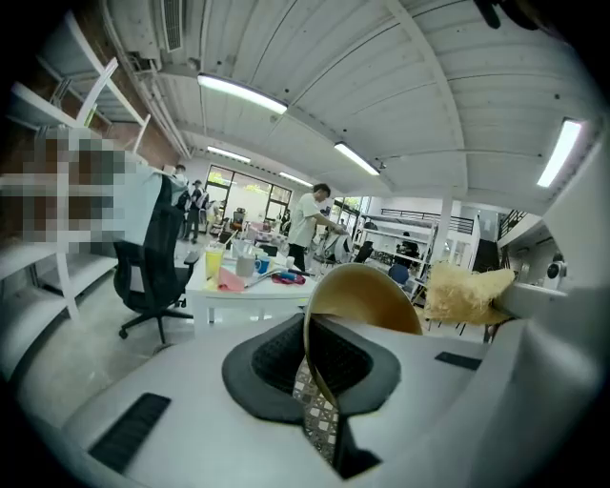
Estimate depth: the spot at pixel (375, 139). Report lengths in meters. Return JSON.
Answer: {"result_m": 2.07}
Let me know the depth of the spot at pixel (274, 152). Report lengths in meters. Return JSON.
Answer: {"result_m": 3.55}
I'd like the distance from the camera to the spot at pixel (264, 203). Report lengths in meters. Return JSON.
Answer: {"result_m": 5.20}
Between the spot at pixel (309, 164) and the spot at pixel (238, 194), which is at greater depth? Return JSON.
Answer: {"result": "spot at pixel (238, 194)"}
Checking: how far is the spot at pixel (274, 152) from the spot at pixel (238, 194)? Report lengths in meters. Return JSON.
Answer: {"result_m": 2.11}
